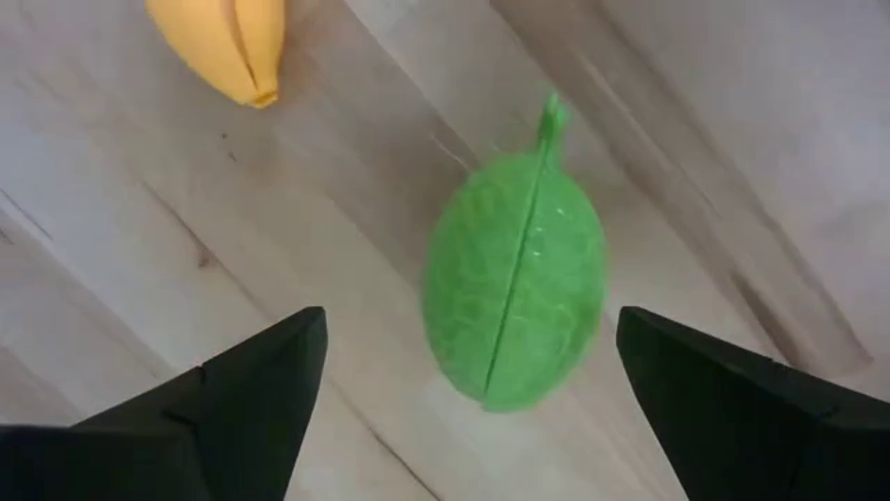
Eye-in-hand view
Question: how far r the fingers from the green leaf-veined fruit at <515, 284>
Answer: 12 mm

